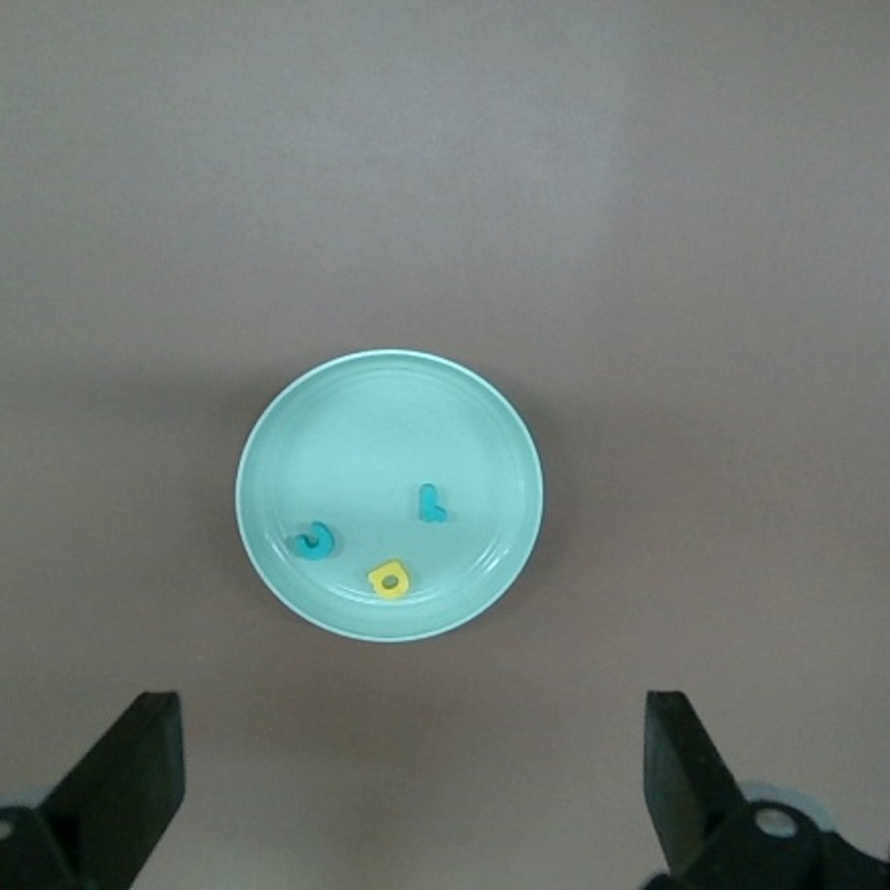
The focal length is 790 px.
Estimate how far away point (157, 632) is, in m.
0.542
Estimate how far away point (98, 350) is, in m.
0.500
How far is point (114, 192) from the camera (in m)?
0.481
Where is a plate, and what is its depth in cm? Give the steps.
Position in the image: (389, 472)
Opposite edges: (236, 495), (541, 495)
Size in the image = 541 - 236 = 305 px
True size ~ 19.7 cm
Depth = focal length * true size / size in the image = 790 * 19.7 / 305 = 51.0 cm
